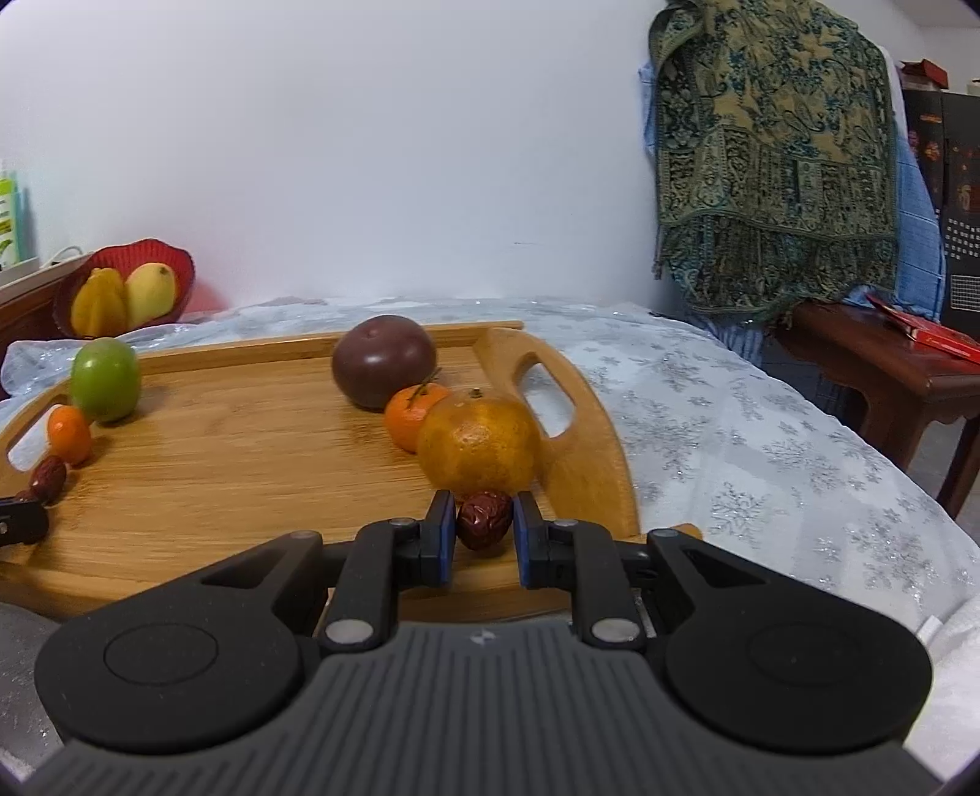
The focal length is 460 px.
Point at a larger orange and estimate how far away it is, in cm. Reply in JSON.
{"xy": [479, 445], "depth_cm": 17.0}
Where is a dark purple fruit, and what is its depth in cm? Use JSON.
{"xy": [383, 362], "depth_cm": 25.0}
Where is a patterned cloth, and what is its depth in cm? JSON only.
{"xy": [772, 153], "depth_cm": 53.7}
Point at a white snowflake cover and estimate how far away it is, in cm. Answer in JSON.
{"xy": [765, 441], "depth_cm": 26.2}
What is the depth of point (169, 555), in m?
0.151
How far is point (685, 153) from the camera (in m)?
0.581
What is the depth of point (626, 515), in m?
0.162
